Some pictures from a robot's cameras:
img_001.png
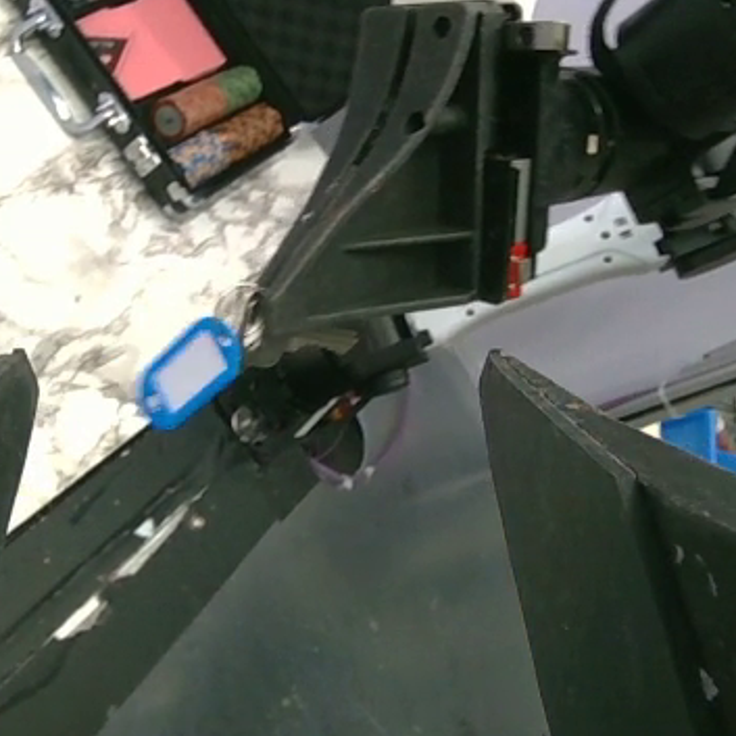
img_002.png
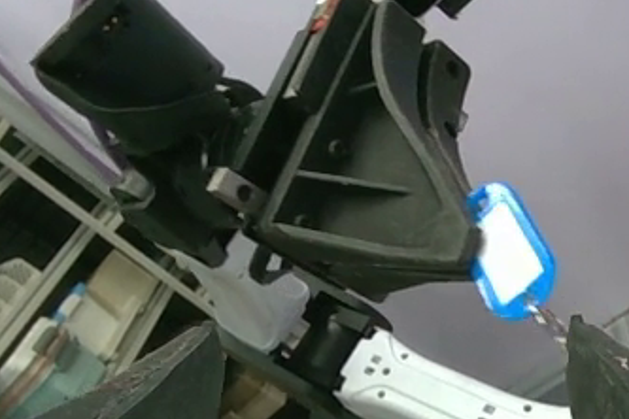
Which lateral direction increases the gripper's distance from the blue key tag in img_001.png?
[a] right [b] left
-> a
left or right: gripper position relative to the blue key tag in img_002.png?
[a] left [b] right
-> a
